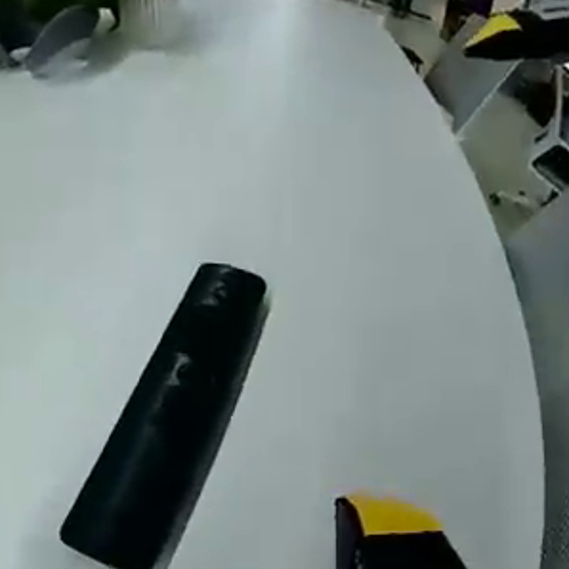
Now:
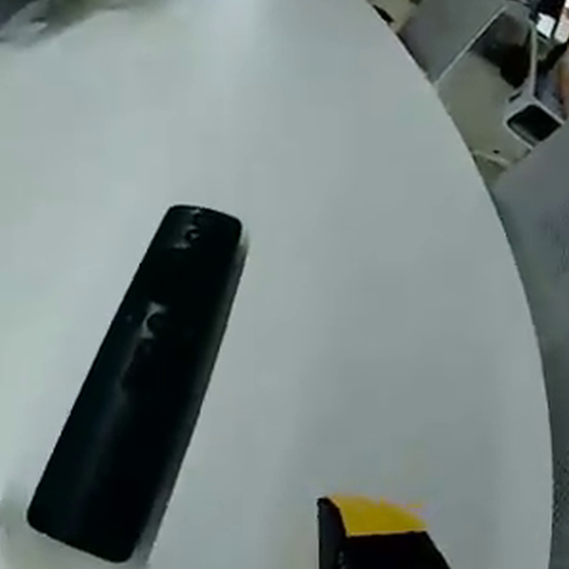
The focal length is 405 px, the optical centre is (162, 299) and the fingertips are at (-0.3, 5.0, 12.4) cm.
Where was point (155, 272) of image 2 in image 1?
[185, 327]
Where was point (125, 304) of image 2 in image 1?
[157, 352]
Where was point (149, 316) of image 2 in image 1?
[178, 366]
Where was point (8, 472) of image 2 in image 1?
[44, 491]
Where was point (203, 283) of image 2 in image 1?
[228, 338]
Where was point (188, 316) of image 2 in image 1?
[212, 365]
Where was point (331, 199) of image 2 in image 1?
[350, 256]
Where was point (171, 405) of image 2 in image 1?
[196, 444]
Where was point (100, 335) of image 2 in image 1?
[135, 379]
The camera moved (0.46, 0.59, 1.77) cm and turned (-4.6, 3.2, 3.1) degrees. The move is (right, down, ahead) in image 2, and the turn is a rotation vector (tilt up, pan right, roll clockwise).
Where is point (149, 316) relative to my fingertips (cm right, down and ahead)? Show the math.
Match in image 1: (178, 366)
Lens distortion: too large to triangulate
Estimated depth ≈ 15.7 cm
Right of the camera = (x − centre x) × depth ÷ focal length = (149 − 162) × 15.7 ÷ 405 = -0.5 cm
Down from the camera = (y − centre y) × depth ÷ focal length = (316 − 299) × 15.7 ÷ 405 = 0.7 cm
From the fingertips = (right, down, depth) − fingertips = (-0.5, 0.7, 15.7) − (-0.3, 5.0, 12.4) = (-0.2, -4.3, 3.3) cm
If I closed now, would that point be between the fingertips? no
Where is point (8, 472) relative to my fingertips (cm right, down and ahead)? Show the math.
Match in image 1: (44, 491)
Lens distortion: too large to triangulate
Estimated depth ≈ 13.3 cm
Right of the camera ≈ -5.7 cm
Down from the camera ≈ 6.4 cm
From the fingertips = (right, down, depth) − fingertips = (-5.7, 6.4, 13.3) − (-0.3, 5.0, 12.4) = (-5.4, 1.4, 0.9) cm
If I closed now, would that point be between the fingertips? no
